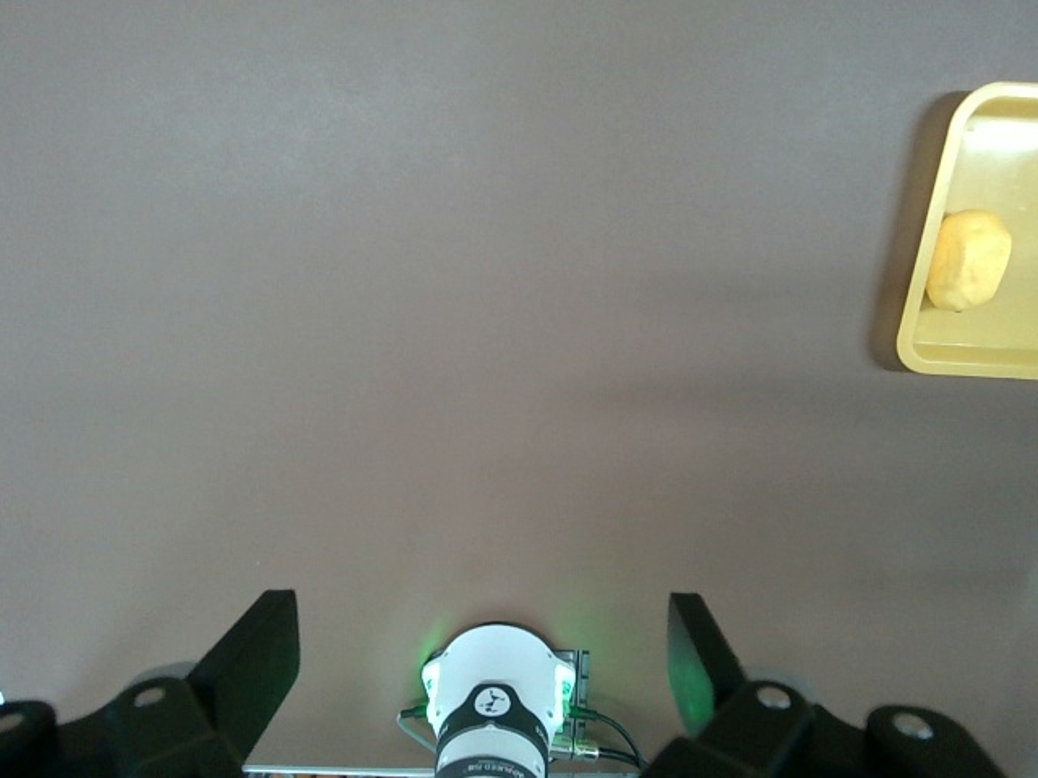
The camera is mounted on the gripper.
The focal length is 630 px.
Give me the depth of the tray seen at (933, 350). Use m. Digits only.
0.631
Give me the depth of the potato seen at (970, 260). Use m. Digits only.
0.566
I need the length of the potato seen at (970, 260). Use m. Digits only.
0.092
